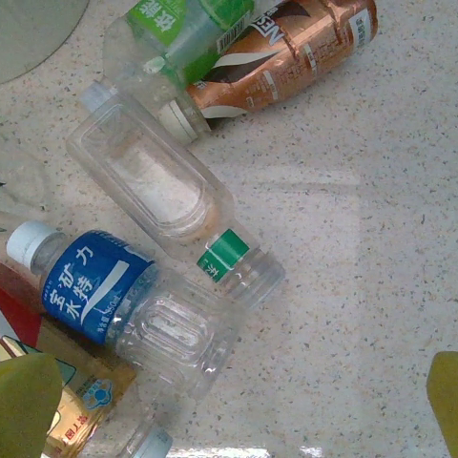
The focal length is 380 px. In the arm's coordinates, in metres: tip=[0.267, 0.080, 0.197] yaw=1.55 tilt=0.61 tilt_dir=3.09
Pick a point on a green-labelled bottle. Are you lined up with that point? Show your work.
Green-labelled bottle: pixel (188, 23)
Going straight down, the gripper lands at: (236, 323)
Error right in the image ~ -0.032 m
Error up in the image ~ 0.195 m
Image right, in the arm's axes = (cos(yaw), sin(yaw)) = (cos(1.55), sin(1.55)) = (0.021, 1.000)
Image up, in the arm's axes = (-sin(yaw), cos(yaw)) = (-1.000, 0.021)
Move = error right * image right + error up * image up = -0.032 * (0.021, 1.000) + 0.195 * (-1.000, 0.021) = (-0.196, -0.028) m
New position = tip + move = (0.267, 0.080) + (-0.196, -0.028) = (0.071, 0.052) m
Length of the move = sqrt((-0.196)**2 + (-0.028)**2) = 0.198 m
Lined up (within 0.02 m)? 0.198 >= 0.02, so no
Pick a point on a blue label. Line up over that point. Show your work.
Blue label: pixel (112, 286)
Going straight down, the gripper lands at: (236, 323)
Error right in the image ~ -0.073 m
Error up in the image ~ 0.022 m
Image right, in the arm's axes = (cos(yaw), sin(yaw)) = (cos(1.55), sin(1.55)) = (0.021, 1.000)
Image up, in the arm's axes = (-sin(yaw), cos(yaw)) = (-1.000, 0.021)
Move = error right * image right + error up * image up = -0.073 * (0.021, 1.000) + 0.022 * (-1.000, 0.021) = (-0.024, -0.073) m
New position = tip + move = (0.267, 0.080) + (-0.024, -0.073) = (0.243, 0.007) m
Length of the move = sqrt((-0.024)**2 + (-0.073)**2) = 0.077 m
Lined up before the move (within 0.02 m)? 0.077 >= 0.02, so no
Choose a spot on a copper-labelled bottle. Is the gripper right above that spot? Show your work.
Copper-labelled bottle: pixel (302, 43)
Going straight down, the gripper lands at: (236, 323)
Error right in the image ~ 0.044 m
Error up in the image ~ 0.181 m
Image right, in the arm's axes = (cos(yaw), sin(yaw)) = (cos(1.55), sin(1.55)) = (0.021, 1.000)
Image up, in the arm's axes = (-sin(yaw), cos(yaw)) = (-1.000, 0.021)
Move = error right * image right + error up * image up = 0.044 * (0.021, 1.000) + 0.181 * (-1.000, 0.021) = (-0.180, 0.048) m
New position = tip + move = (0.267, 0.080) + (-0.180, 0.048) = (0.087, 0.128) m
Length of the move = sqrt((-0.180)**2 + 0.048**2) = 0.186 m
Lined up (within 0.02 m)? 0.186 >= 0.02, so no
